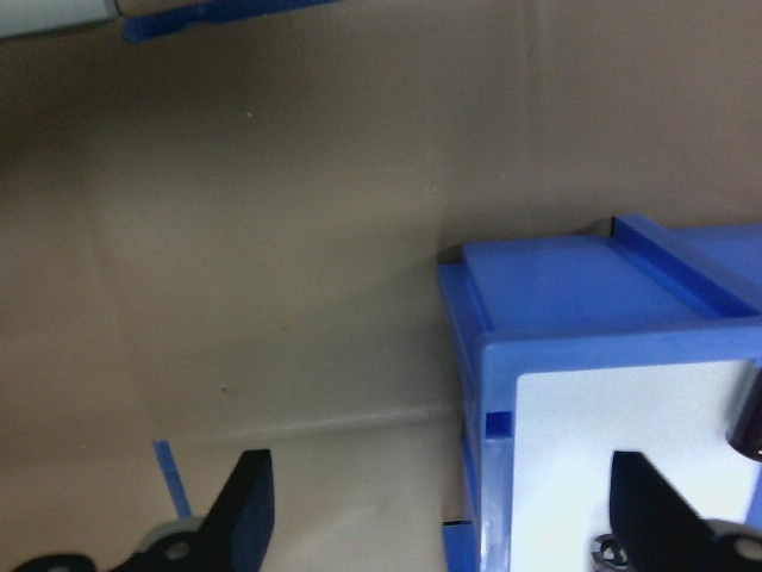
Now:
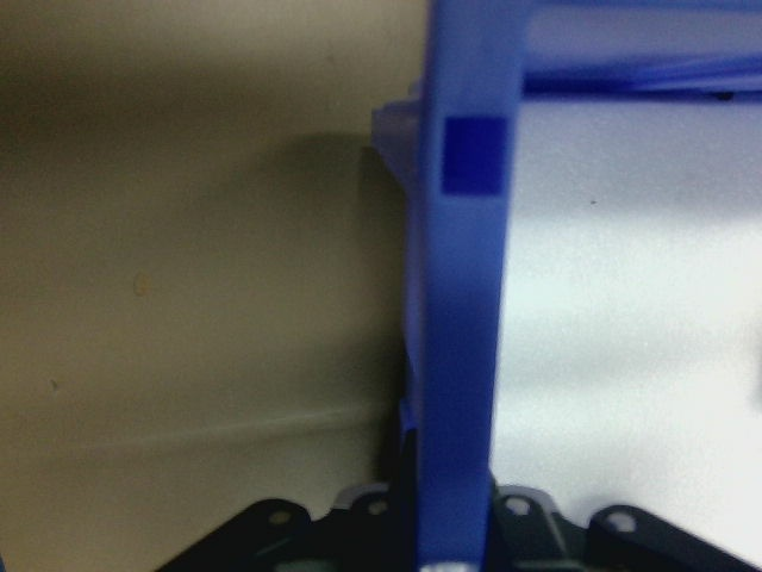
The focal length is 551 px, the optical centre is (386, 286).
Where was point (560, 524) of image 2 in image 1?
on the gripper
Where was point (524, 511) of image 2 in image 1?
on the gripper
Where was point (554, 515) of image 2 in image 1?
on the gripper
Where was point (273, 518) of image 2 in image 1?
on the gripper
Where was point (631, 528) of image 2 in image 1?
on the gripper
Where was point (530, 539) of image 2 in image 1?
on the gripper
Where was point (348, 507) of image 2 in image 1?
on the gripper
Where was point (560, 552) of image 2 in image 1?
on the gripper
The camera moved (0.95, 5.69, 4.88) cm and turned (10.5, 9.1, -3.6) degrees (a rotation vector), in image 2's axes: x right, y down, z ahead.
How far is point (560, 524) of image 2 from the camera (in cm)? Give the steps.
Same point in image 1: it moves with the camera, so can't triangulate
Estimated depth ≈ 10.9 cm
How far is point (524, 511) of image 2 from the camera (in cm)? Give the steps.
Same point in image 1: it moves with the camera, so can't triangulate
Estimated depth ≈ 11.3 cm
